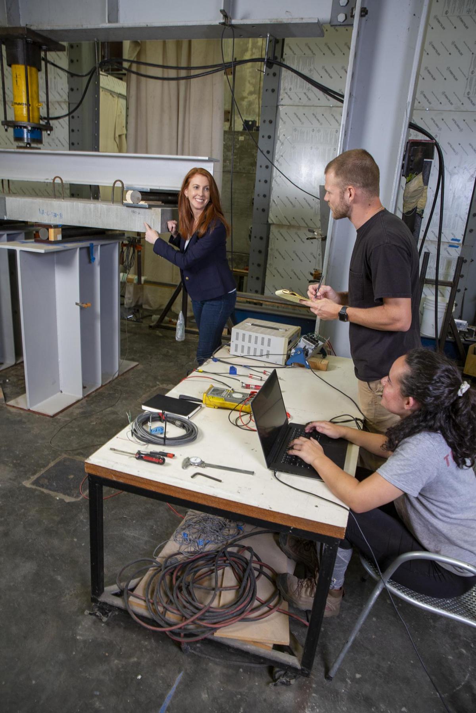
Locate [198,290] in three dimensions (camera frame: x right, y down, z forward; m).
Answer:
(-0.21, -0.35, 2.47)

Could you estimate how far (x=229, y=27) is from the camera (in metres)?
2.32

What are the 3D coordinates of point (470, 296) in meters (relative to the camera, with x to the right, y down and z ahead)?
(2.05, -0.53, 4.08)

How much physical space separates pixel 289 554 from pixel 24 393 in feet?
6.97

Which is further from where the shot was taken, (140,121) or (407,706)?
(140,121)

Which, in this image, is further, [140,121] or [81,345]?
[140,121]

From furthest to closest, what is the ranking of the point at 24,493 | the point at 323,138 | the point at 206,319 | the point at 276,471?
the point at 323,138, the point at 206,319, the point at 24,493, the point at 276,471

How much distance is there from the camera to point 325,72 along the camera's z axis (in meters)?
4.11

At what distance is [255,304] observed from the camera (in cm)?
385

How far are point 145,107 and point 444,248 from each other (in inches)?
124

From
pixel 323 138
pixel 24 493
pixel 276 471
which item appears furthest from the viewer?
pixel 323 138

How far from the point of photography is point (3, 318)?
3287mm

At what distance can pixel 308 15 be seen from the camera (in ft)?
7.30

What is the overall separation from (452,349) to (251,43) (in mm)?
3729

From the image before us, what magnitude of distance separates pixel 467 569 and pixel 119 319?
9.46 ft

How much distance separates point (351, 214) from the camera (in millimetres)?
1622

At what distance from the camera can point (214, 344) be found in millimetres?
2613

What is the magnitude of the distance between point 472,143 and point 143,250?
3327mm

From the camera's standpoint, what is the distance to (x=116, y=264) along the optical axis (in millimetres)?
3154

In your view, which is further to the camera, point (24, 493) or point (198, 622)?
point (24, 493)

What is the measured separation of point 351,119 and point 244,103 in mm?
3403

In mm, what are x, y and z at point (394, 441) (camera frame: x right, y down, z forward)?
(408, 223, 1203)

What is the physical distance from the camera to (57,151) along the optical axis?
2.48m
